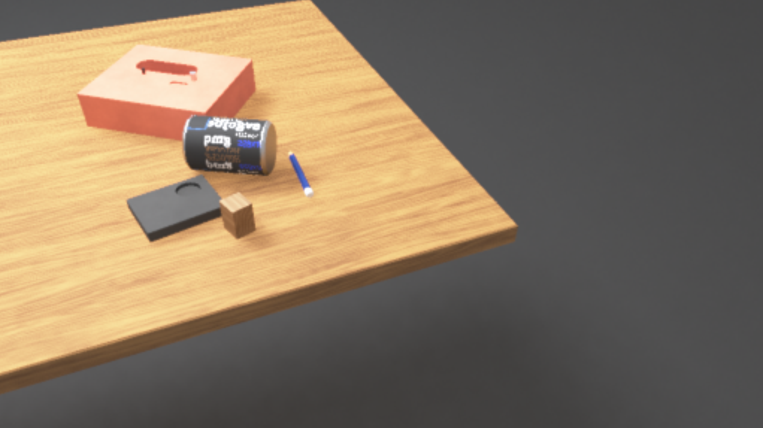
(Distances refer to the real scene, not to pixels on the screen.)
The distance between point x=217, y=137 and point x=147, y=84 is 20.9 centimeters.
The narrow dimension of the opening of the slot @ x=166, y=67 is 3.6 centimeters.
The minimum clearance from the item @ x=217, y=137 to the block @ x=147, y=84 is 1.5 centimeters.
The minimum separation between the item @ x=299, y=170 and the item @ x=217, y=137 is 1.8 centimeters.
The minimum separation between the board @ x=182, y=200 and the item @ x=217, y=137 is 0.8 centimeters.
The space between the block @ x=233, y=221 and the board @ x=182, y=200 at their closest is 2.0 centimeters.
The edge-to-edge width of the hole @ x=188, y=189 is 3.1 centimeters.
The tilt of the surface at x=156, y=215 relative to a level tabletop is 0 deg.
